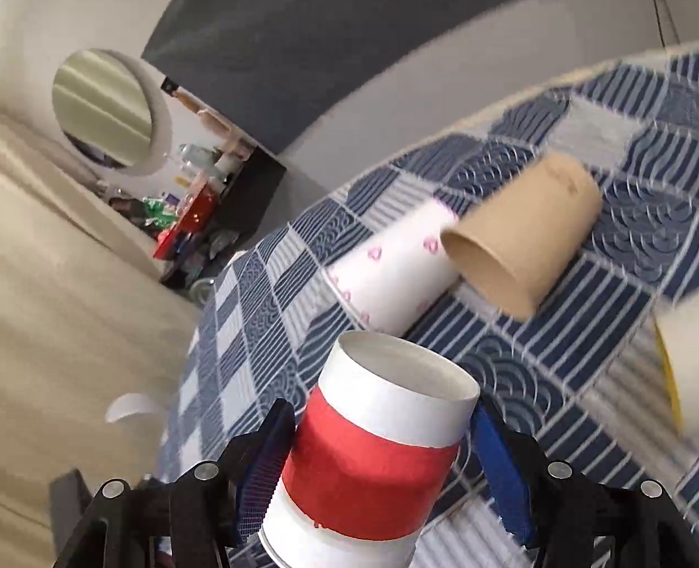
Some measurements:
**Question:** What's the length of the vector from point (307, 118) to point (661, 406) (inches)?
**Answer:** Estimated: 39.9 inches.

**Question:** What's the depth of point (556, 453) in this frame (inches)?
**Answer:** Somewhere near 5.1 inches.

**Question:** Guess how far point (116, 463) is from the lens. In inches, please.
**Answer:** Depth: 34.0 inches.

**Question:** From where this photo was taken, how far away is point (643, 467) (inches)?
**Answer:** I'd say 3.7 inches.

